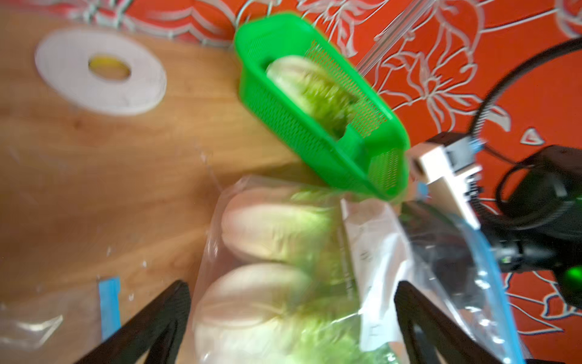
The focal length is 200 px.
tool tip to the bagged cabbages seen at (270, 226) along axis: 4.0 in
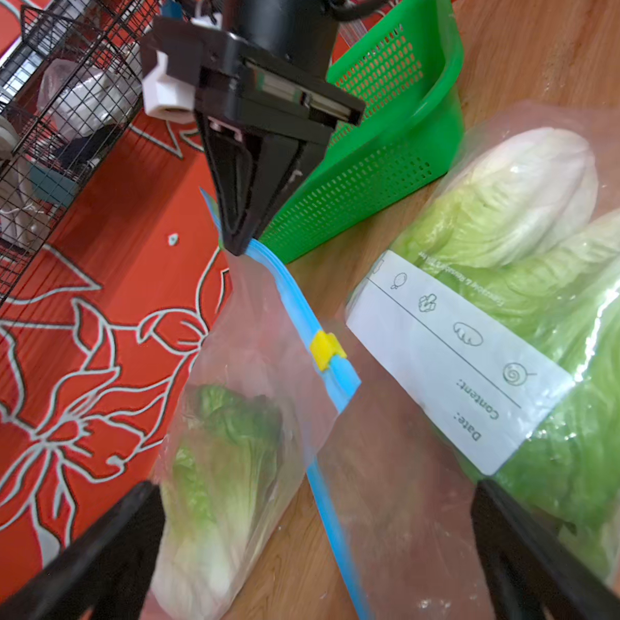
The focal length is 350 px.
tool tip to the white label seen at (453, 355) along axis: 2.9 in
